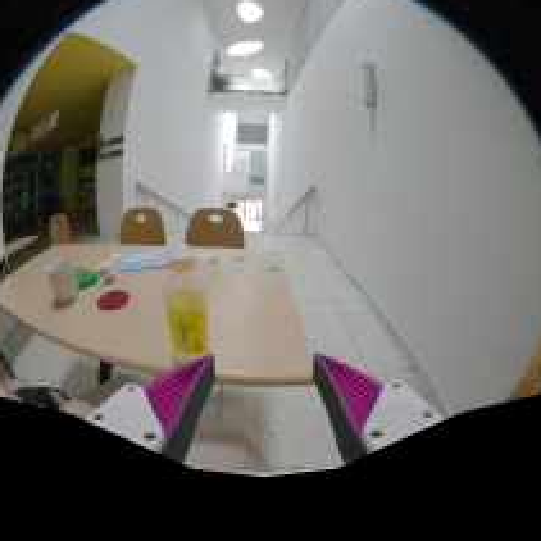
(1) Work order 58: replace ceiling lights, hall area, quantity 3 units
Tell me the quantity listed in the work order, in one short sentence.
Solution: The work order lists a quantity of 3 units.
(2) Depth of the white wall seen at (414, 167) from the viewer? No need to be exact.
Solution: 1.2 meters
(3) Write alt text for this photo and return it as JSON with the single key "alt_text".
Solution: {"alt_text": "A gripper faces a light wooden table with a bottle, a white cup and a red disc in a bright, white-walled hall."}
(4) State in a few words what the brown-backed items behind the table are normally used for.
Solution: Sitting on
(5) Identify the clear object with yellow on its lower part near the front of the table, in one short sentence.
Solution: It is a plastic bottle.
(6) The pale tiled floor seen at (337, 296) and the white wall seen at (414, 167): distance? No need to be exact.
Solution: 1.3 meters
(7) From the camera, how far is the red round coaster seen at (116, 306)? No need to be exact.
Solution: 0.4 meters
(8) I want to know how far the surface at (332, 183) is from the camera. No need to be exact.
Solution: 2.7 meters
